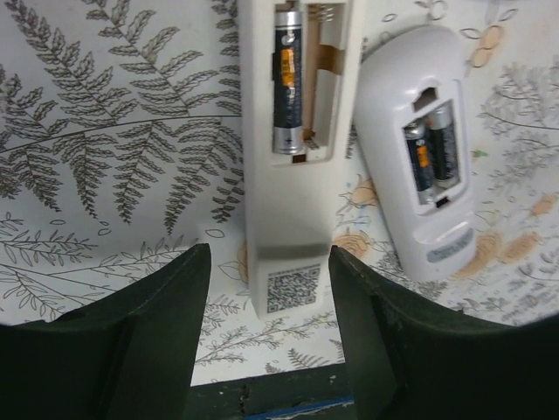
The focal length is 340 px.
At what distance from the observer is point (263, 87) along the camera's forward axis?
10.3cm

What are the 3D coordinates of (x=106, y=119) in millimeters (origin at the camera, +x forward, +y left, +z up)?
(115, 56, 32)

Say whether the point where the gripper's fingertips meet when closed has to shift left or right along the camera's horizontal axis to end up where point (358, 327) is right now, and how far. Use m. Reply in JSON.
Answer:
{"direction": "right", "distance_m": 0.027}

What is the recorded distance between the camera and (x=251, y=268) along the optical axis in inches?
6.01

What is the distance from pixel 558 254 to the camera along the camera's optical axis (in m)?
0.266

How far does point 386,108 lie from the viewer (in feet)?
0.400

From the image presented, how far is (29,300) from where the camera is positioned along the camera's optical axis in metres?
0.149

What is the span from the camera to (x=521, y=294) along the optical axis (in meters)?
0.289

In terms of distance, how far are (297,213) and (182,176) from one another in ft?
0.157

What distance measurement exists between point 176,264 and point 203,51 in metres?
0.071

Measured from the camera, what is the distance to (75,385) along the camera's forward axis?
55mm

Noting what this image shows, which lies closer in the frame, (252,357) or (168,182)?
(168,182)

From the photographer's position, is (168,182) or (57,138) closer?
(57,138)

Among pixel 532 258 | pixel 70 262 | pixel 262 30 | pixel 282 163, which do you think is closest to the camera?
pixel 262 30

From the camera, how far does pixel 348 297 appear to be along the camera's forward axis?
115mm

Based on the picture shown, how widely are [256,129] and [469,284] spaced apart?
0.732 feet

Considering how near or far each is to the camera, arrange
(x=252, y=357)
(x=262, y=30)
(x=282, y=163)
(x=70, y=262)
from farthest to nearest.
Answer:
(x=252, y=357) → (x=70, y=262) → (x=282, y=163) → (x=262, y=30)

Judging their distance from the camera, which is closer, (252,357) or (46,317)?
(46,317)

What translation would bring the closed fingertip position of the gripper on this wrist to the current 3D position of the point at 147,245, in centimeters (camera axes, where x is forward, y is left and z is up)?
(0.1, 5.4, 0.4)

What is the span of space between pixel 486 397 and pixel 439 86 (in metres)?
0.109

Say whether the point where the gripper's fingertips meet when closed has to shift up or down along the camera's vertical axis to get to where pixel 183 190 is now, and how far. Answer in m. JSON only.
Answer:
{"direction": "up", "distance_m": 0.027}

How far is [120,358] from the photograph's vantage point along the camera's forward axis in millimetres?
64

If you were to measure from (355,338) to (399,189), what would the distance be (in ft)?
0.235

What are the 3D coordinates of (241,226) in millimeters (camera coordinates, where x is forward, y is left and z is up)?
(159, 14, -6)

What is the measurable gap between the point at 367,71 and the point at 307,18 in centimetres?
3.1

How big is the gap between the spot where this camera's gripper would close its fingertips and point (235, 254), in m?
0.025

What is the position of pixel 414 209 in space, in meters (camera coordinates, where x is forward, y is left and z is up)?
(0.157, -0.065, 0.002)
